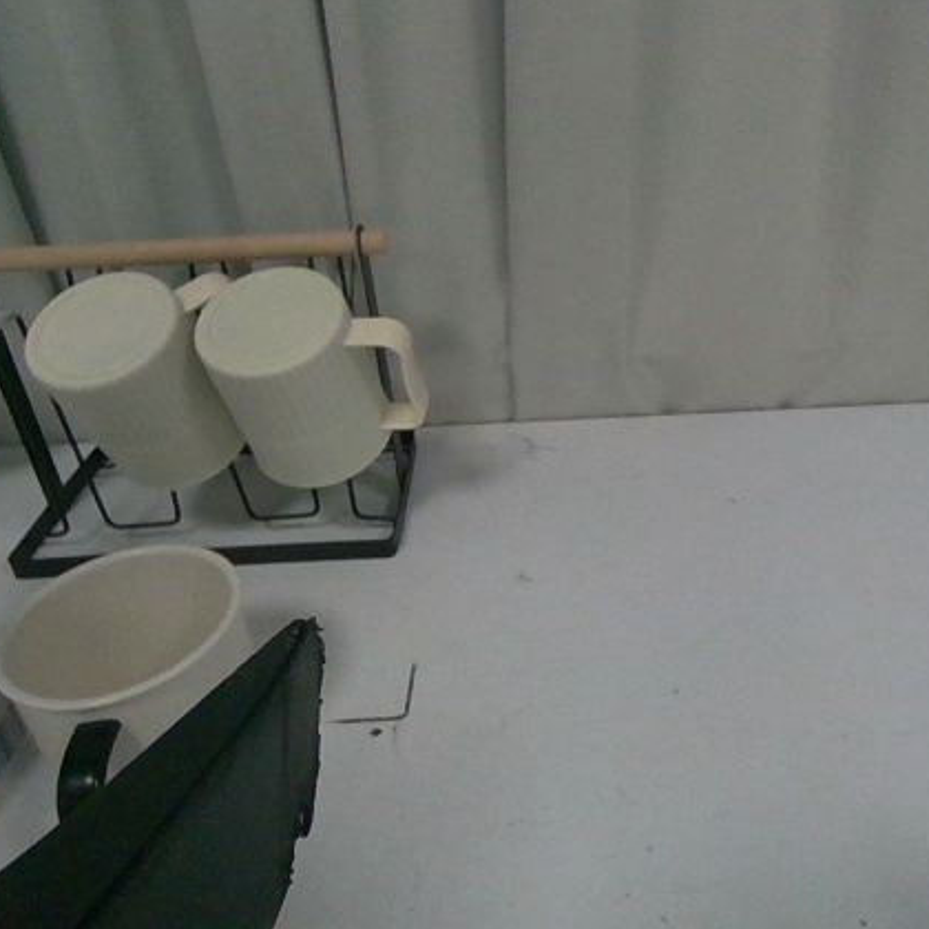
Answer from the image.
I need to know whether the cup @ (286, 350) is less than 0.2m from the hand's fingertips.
no
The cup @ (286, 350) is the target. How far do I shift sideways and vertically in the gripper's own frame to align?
left 0.148m, then down 0.112m
